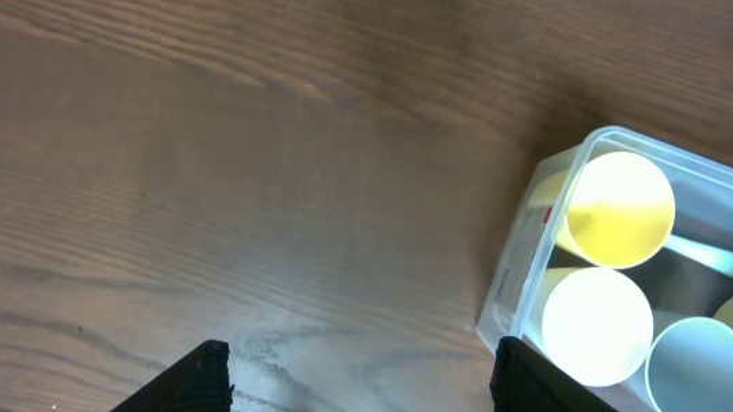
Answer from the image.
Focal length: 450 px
distance from camera to pixel (79, 397)?
~36.2 centimeters

What is the depth value of pixel (594, 294)?
~30.0 centimeters

how about pixel (192, 211), is it farther than 20 centimeters from the camera
True or false?
true

Does pixel (704, 37) sit beyond the 19 centimeters mark from the camera? True or false?
true

Depth to pixel (419, 313), please.
~38.2 centimeters

How far off is pixel (58, 19) from whoever took this picture?
~36.2 centimeters

